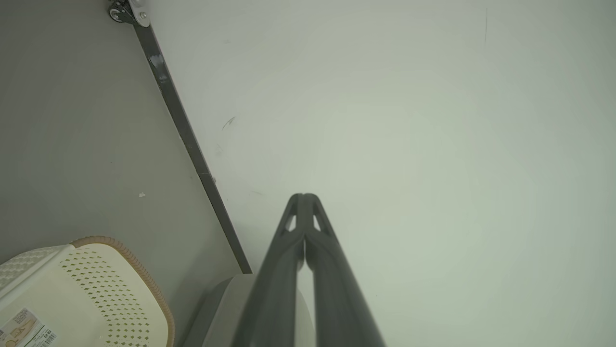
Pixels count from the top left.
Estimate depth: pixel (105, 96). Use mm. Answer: The camera is 496mm from pixel (105, 96).
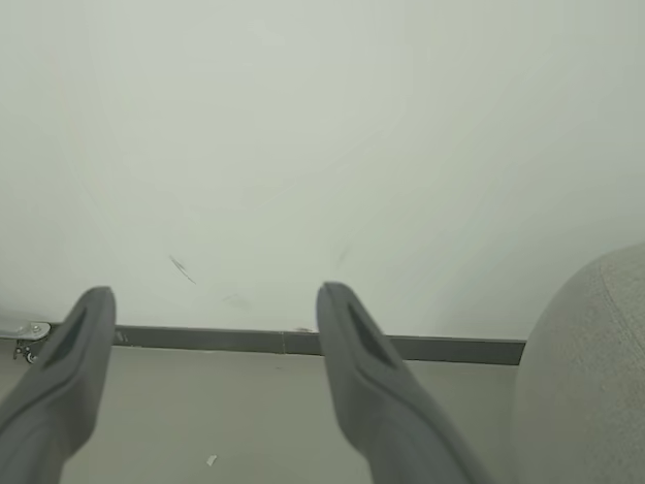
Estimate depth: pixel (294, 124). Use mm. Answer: The camera is 685mm from pixel (294, 124).
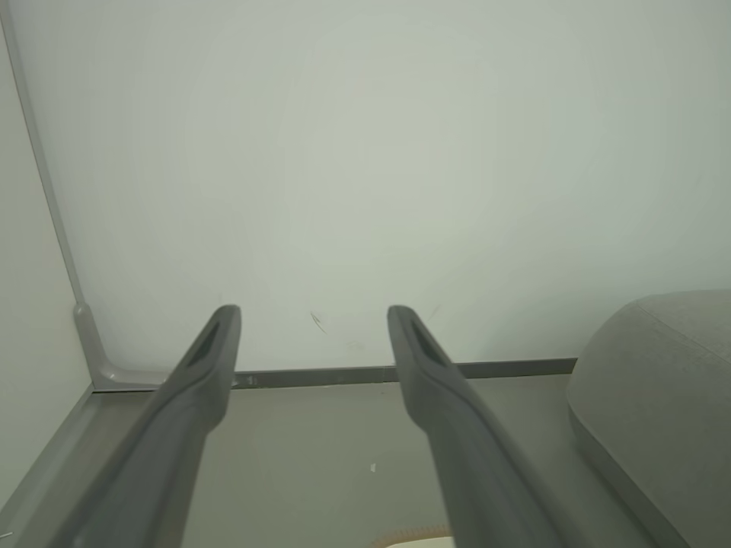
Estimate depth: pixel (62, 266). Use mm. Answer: The camera is 610mm from pixel (62, 266).
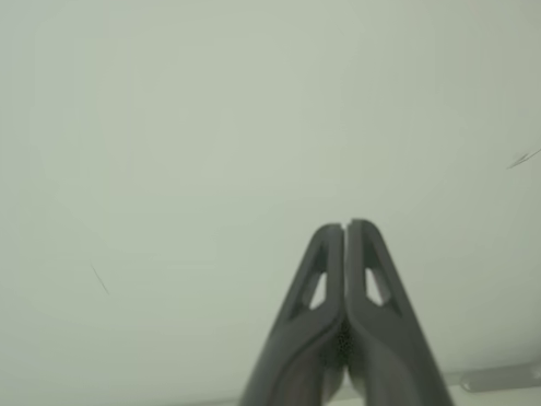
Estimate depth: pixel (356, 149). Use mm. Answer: The camera is 741mm from pixel (356, 149).
